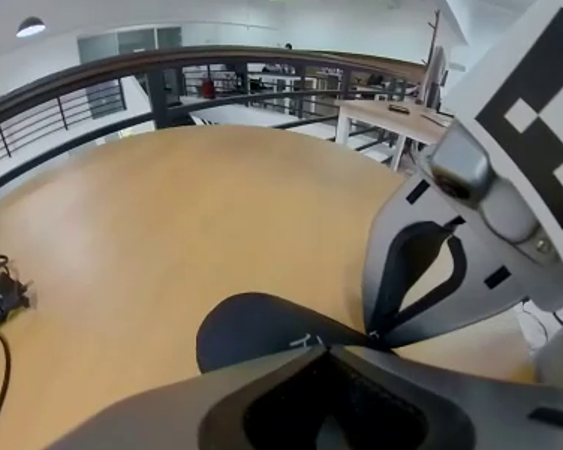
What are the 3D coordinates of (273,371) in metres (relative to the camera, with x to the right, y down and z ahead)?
(-0.005, 0.056, 0.078)

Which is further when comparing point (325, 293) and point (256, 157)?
point (256, 157)

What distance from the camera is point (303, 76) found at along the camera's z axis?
10.694 feet

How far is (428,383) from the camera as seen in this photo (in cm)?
5.3

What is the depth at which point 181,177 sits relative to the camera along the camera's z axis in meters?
0.384

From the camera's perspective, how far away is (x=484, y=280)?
83 millimetres

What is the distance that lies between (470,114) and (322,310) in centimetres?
17.6

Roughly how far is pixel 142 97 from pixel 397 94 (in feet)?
13.849

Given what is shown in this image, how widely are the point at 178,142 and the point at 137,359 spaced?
0.511 m

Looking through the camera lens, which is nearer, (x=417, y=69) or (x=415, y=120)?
(x=415, y=120)

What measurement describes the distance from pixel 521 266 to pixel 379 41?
623.9cm

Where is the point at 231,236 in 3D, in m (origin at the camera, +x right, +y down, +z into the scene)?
(-0.058, 0.014, 0.263)

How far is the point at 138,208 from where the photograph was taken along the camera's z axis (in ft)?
1.011

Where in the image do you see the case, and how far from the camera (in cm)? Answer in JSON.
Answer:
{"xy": [250, 326], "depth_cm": 13.1}

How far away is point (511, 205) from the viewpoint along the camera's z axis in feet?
0.209

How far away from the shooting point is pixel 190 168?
41.3 cm

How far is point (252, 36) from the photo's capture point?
484.4cm

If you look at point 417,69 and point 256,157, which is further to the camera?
point 417,69
